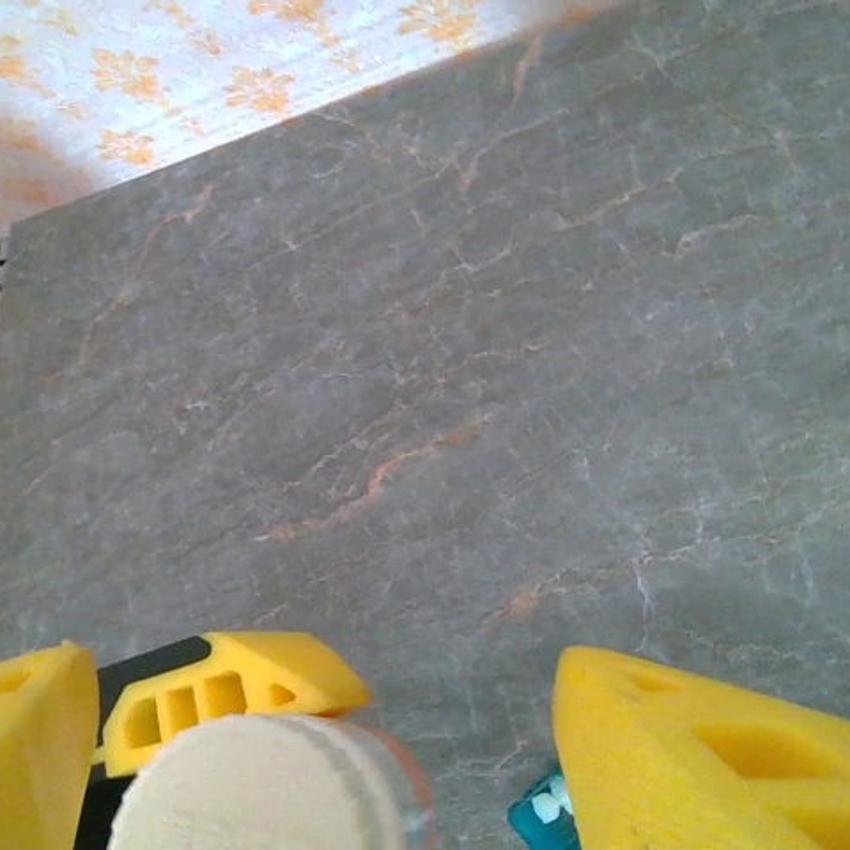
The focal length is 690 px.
Question: Which side of the cap at <266, 787> is the pill box at <542, 817> on in the image, left or right?
a) left
b) right
Answer: b

Question: As seen in this image, should the gripper go up or down to move toward the cap at <266, 787>?
a) up
b) down
Answer: b

Question: Hey, if I want the gripper to keep clear of the pill box at <542, 817>, should it head down or up in the picture?
a) down
b) up
Answer: b

Question: depth check: moving the cap at <266, 787> to the pill box at <542, 817>, does it go closer to the camera or farther from it?
a) closer
b) farther
Answer: b

